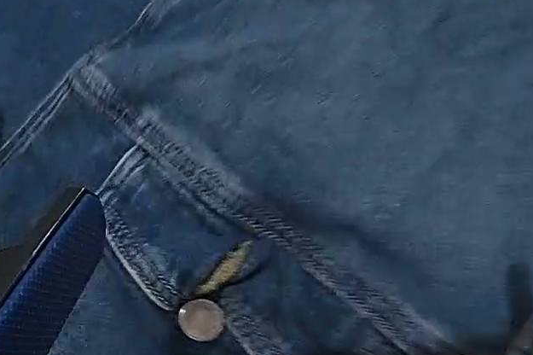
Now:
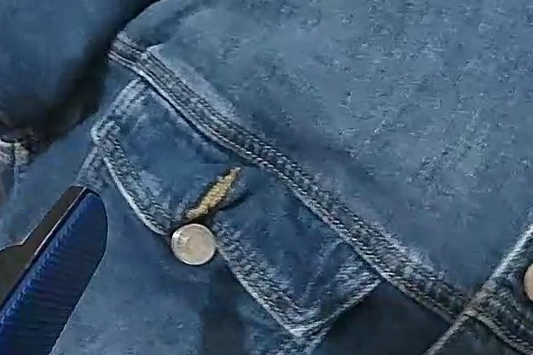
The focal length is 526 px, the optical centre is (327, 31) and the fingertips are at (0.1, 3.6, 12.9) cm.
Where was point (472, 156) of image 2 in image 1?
[488, 229]
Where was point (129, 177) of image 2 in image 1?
[131, 250]
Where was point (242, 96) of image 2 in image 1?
[251, 171]
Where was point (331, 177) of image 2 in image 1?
[345, 252]
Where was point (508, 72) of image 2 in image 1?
[521, 147]
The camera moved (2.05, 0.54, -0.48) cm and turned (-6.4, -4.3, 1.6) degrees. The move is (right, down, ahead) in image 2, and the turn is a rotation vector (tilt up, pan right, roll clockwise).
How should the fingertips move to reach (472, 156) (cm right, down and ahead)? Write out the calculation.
Same point in image 1: (488, 229)
Lens distortion: too large to triangulate
Estimated depth ≈ 17.5 cm
Right of the camera ≈ 5.1 cm
Down from the camera ≈ 4.4 cm
From the fingertips = (right, down, depth) − fingertips = (5.1, 4.4, 17.5) − (0.1, 3.6, 12.9) = (5.0, 0.8, 4.6) cm
Between the fingers? no
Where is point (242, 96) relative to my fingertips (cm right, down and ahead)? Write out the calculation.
Same point in image 1: (251, 171)
Lens distortion: small
Without the rotation = (251, 171) rotated by (6.4, 4.3, -1.6) degrees = (295, 110)
Shift in x = 295 − 242 = 53 px
Pixels from centre = 295 − 327 = -32 px
Depth = (focal length × move right − pixels from centre × move ahead) ÷ shift = (526 × 2.05 − (-32) × (-0.48)) ÷ 53 = (1078.3 − 15.36) ÷ 53 = 1062.94 ÷ 53 = 20.1 cm
Right of the camera = (x − centre x) × depth ÷ focal length = (242 − 327) × 20.1 ÷ 526 = -3.2 cm
Down from the camera = (y − centre y) × depth ÷ focal length = (96 − 31) × 20.1 ÷ 526 = 2.5 cm
From the fingertips = (right, down, depth) − fingertips = (-3.2, 2.5, 20.1) − (0.1, 3.6, 12.9) = (-3.3, -1.1, 7.2) cm
Between the fingers? no
